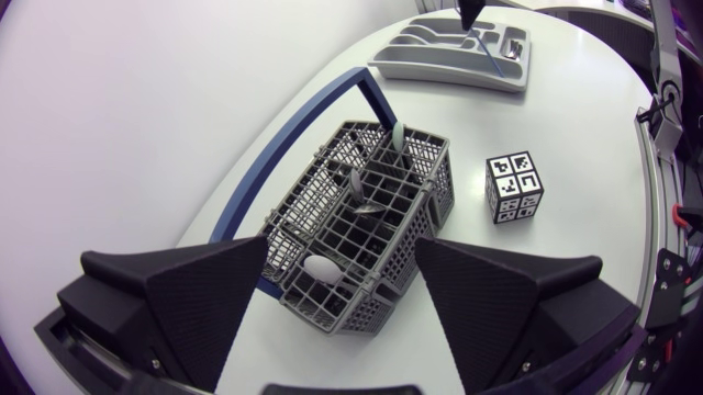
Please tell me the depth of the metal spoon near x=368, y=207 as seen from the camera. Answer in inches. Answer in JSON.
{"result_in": 9.0}

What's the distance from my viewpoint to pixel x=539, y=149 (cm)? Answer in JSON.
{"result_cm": 29.0}

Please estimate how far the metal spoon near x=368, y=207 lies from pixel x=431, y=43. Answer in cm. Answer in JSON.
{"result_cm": 58.1}

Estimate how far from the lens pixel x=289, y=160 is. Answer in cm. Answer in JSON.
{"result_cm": 53.6}

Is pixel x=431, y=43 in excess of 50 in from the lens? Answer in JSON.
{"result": false}

